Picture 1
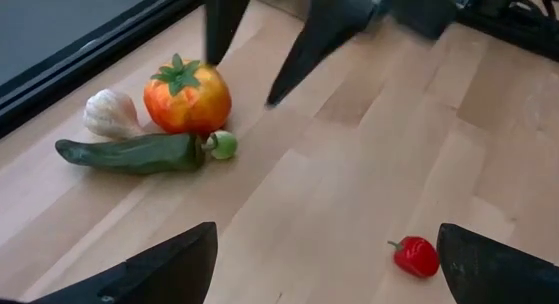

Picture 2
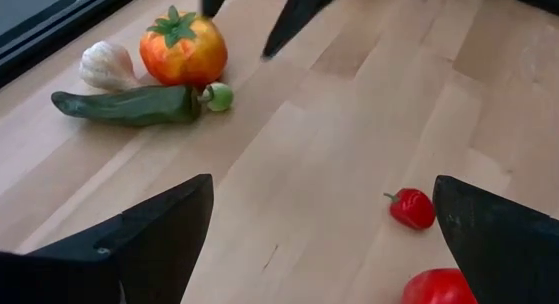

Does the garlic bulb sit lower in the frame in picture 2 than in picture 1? no
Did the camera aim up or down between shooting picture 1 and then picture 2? down
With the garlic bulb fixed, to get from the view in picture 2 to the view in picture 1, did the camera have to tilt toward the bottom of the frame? no
